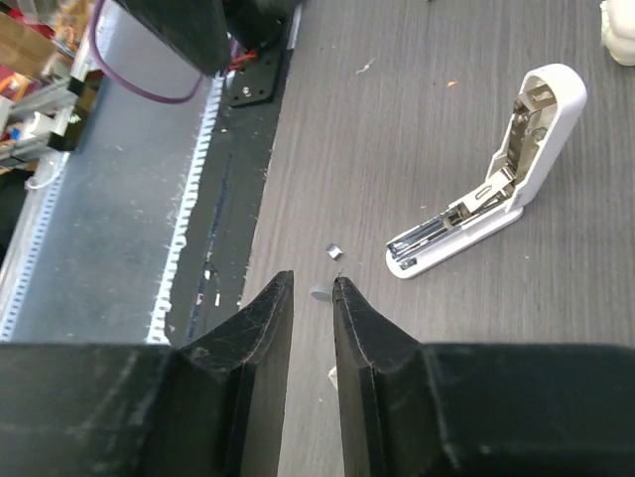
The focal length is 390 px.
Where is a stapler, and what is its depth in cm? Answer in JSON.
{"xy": [550, 101], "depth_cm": 18.0}
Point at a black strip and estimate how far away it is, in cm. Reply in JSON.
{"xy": [243, 134], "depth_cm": 45.2}
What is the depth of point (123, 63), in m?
0.669
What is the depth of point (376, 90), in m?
0.372
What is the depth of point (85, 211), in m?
0.597
